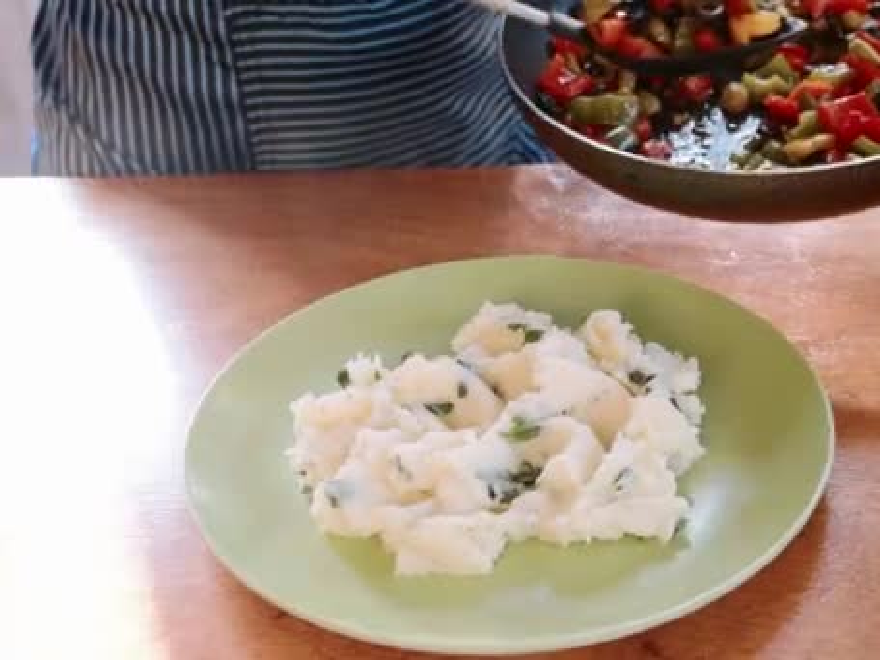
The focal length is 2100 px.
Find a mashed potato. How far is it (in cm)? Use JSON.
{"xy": [502, 442], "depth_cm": 86.2}
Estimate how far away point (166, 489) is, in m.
0.898
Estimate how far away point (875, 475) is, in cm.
89.6
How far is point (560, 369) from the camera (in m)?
0.889
